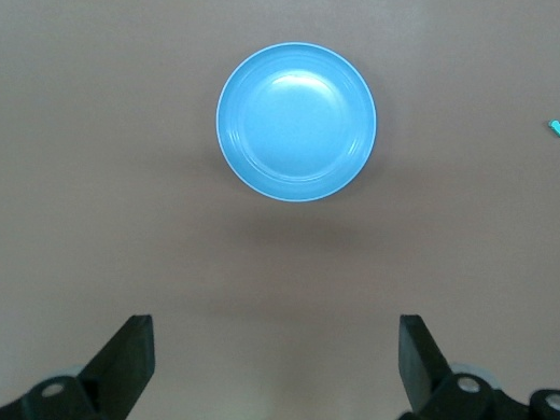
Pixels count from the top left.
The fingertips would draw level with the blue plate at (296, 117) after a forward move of 15 in.
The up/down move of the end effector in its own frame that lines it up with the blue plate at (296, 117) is 4 in up.
